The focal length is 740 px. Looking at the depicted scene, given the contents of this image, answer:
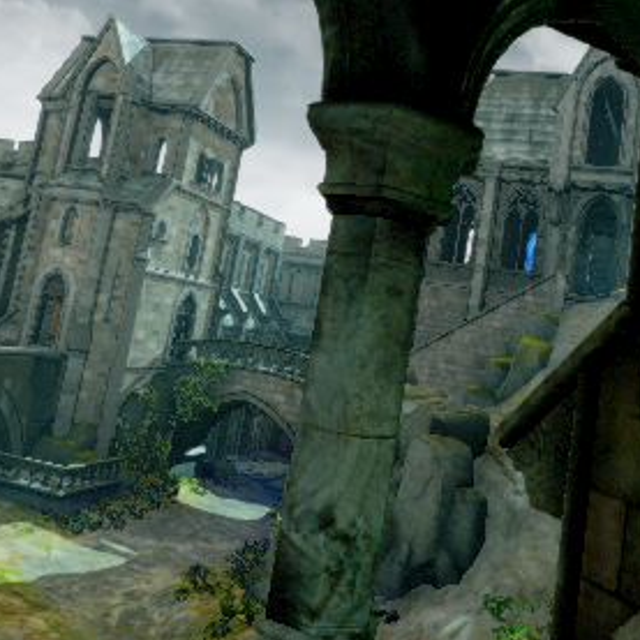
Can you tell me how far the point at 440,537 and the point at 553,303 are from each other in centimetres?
1533

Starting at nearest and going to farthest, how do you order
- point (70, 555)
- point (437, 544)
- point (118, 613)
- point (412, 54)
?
point (412, 54) < point (437, 544) < point (118, 613) < point (70, 555)

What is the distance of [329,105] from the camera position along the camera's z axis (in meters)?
1.74

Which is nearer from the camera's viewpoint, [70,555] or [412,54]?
[412,54]

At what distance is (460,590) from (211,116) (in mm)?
27501

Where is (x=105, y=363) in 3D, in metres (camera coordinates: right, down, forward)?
(-9.99, 1.80, 36.83)

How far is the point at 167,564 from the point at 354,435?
95.5 ft

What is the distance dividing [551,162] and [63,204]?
24.6 metres

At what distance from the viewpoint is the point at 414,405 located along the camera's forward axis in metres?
23.3

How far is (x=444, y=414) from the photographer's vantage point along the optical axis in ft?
73.0

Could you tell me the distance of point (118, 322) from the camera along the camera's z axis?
36.8 metres

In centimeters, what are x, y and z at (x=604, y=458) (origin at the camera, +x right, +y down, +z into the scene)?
(112, 53, 291)

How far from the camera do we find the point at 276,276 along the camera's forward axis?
183 feet

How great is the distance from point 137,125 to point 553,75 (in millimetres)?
22441

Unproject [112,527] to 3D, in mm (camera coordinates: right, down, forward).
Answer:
(-8010, 7919, 31580)

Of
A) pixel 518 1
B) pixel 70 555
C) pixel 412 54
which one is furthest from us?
pixel 70 555

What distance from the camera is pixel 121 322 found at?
36.3 m

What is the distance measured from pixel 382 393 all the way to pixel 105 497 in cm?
3450

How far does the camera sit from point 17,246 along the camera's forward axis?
4064 centimetres

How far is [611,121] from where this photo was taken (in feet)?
134

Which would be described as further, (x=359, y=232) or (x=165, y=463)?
(x=165, y=463)

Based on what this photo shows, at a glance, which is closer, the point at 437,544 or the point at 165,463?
the point at 437,544

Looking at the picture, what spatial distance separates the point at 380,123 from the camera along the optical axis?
1670mm
